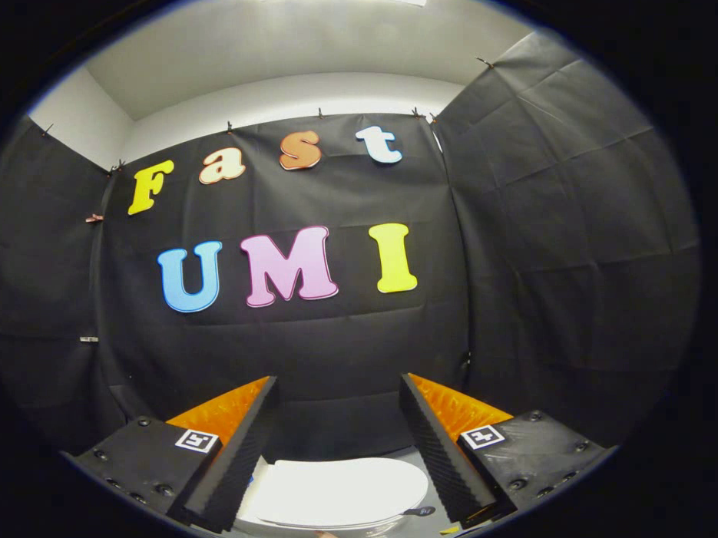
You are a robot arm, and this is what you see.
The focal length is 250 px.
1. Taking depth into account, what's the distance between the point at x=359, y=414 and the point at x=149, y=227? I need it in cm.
133.1 centimetres
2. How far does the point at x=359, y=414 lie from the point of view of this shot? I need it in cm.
83.1 centimetres
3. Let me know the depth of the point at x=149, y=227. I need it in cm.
86.6 centimetres
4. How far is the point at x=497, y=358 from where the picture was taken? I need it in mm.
851 millimetres
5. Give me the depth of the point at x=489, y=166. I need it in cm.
89.2 centimetres
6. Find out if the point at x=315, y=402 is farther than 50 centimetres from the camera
Yes
